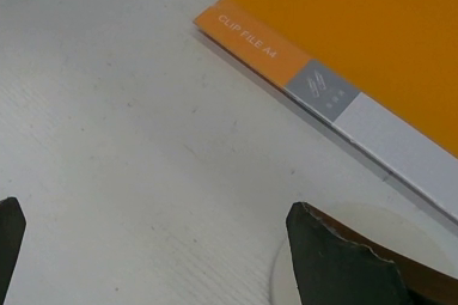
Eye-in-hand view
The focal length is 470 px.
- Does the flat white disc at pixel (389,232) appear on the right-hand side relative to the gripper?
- Yes.
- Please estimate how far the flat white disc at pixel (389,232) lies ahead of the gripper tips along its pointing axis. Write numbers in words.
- Seven centimetres.
